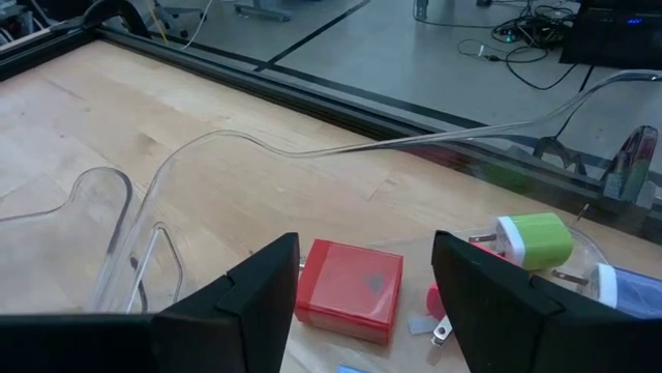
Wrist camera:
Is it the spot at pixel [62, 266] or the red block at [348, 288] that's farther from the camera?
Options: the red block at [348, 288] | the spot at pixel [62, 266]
the spot at pixel [62, 266]
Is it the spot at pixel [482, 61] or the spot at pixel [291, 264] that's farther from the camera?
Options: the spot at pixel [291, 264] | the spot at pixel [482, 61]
the spot at pixel [482, 61]
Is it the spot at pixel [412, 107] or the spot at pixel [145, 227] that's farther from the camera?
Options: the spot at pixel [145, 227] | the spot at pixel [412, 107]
the spot at pixel [412, 107]
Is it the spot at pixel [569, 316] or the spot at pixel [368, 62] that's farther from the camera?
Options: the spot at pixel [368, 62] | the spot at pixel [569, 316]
the spot at pixel [368, 62]
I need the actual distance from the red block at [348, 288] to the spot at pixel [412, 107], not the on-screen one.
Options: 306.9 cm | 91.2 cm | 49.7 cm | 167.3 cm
167.3 cm
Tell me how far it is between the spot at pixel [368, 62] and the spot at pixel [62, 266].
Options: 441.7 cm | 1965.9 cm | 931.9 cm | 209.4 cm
209.4 cm
